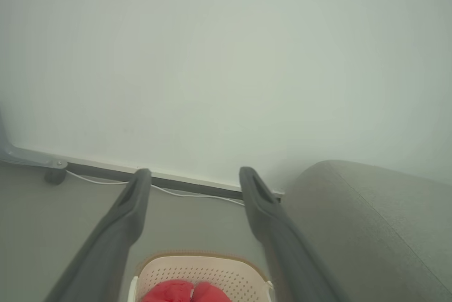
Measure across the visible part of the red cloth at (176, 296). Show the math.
Real span: about 18.4 cm
Edge pixels: (145, 296), (226, 296)
Span in the image = 226 - 145 = 81 px
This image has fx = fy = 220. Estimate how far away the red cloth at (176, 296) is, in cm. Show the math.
Distance from the camera = focal length * real span / span in the image = 220 * 18.4 / 81 = 50.0 cm
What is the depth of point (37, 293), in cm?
45.6
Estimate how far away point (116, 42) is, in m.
0.570
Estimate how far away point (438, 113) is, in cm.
76.5
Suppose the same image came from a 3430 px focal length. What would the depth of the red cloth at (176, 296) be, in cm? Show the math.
Distance from the camera = focal length * real span / span in the image = 3430 * 18.4 / 81 = 779.2 cm
